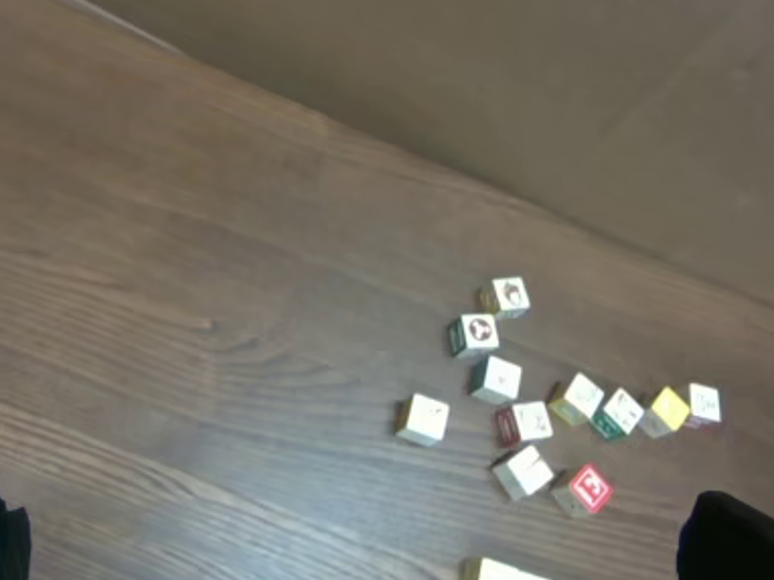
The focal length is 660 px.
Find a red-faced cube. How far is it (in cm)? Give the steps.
Location: (582, 493)
Opposite edges: (567, 472), (598, 512)
Size in pixels = √((598 − 567)² + (512 − 472)²) = 51 px
Actual size ≈ 4.0 cm
Distance from the camera = focal length × actual size ÷ size in pixels = 660 × 4.0 ÷ 51 = 51.8 cm
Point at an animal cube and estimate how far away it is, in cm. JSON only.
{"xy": [424, 414], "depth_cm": 52.9}
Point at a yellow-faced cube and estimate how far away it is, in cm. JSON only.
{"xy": [667, 408], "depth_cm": 59.0}
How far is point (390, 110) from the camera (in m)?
0.645
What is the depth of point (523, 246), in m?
0.666
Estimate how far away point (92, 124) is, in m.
0.602
